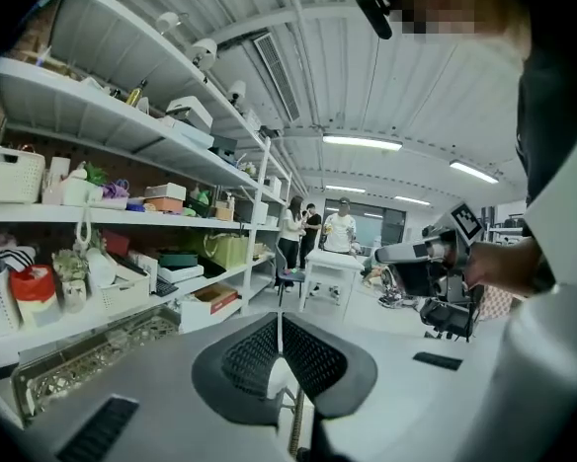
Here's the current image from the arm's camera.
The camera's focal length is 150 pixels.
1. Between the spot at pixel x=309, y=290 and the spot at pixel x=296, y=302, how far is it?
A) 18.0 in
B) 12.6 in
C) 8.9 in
A
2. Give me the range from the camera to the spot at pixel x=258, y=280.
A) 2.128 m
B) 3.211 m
A
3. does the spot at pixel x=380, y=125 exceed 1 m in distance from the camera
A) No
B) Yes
B
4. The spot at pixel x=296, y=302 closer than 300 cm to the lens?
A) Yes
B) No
A
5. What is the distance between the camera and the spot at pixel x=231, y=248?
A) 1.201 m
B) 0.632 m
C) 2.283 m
A
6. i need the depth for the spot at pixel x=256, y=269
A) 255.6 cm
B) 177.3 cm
A
